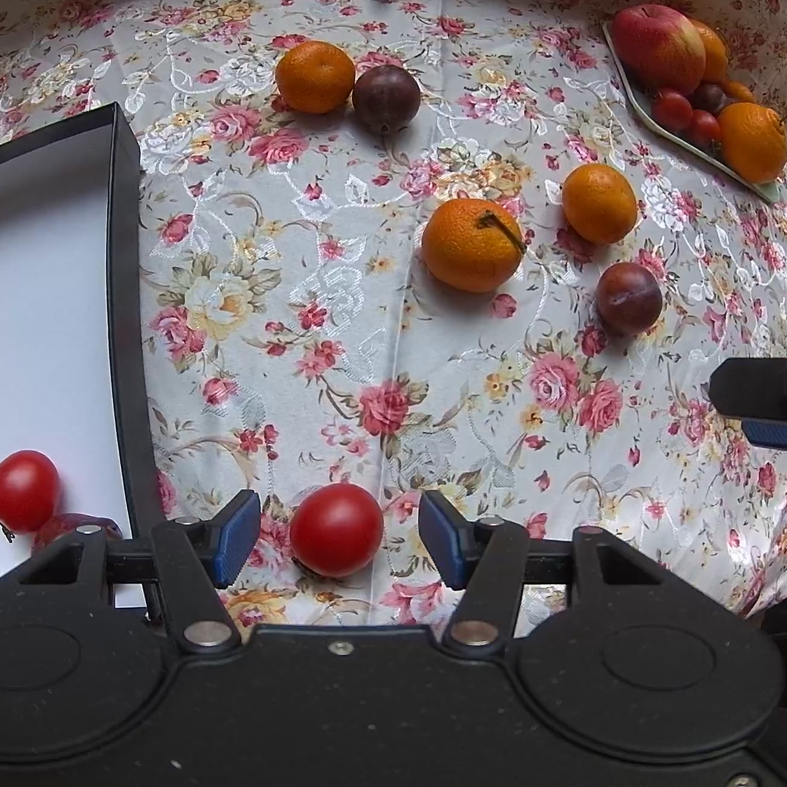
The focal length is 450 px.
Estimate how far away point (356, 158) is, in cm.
19.8
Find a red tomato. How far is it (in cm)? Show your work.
Position in the image: (336, 525)
Opposite edges: (311, 570), (362, 488)
Apparent span = √((362 − 311)² + (570 − 488)²) = 97 px
Physical span ≈ 3.5 cm
Depth = focal length × physical span ÷ apparent span = 450 × 3.5 ÷ 97 = 16.2 cm
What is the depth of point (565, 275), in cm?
19.7
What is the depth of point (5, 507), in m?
0.138
